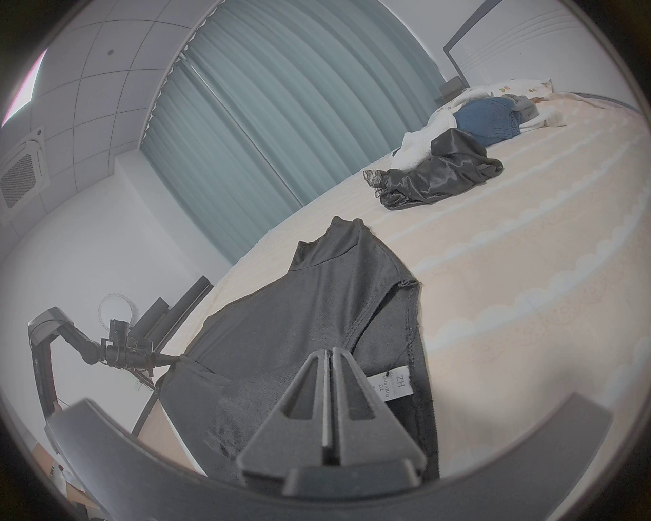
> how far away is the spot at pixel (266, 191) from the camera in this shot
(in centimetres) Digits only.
169.3
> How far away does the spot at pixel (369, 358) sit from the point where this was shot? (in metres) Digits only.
0.119
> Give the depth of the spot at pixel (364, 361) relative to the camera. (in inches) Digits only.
4.7
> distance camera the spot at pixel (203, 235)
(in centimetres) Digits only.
226.0
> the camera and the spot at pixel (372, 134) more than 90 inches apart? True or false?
false
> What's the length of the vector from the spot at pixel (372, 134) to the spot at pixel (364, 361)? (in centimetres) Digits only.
157.0
